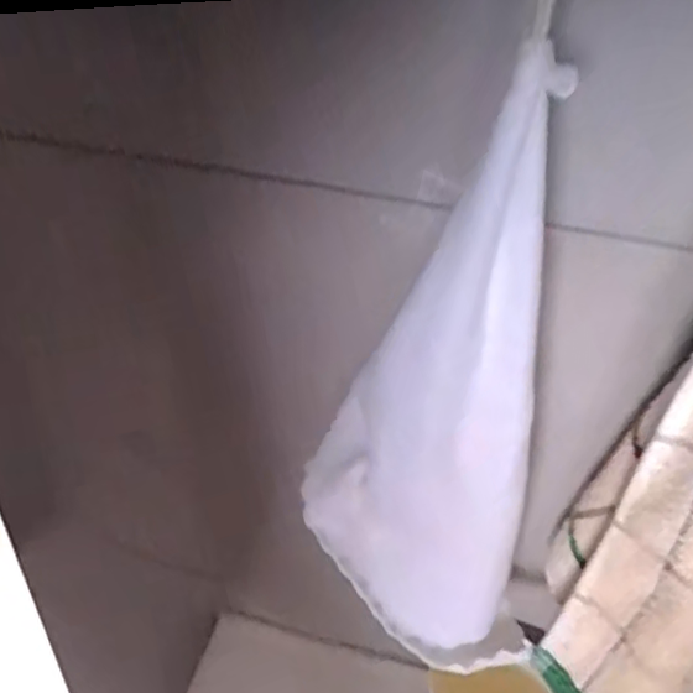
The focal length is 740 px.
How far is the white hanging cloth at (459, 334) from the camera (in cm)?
29.5
